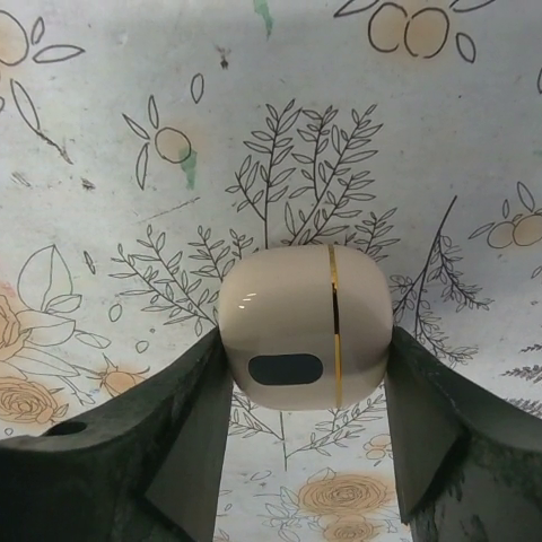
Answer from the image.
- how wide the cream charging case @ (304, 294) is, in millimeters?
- Around 44 mm
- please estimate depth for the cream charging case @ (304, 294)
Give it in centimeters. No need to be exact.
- Around 12 cm
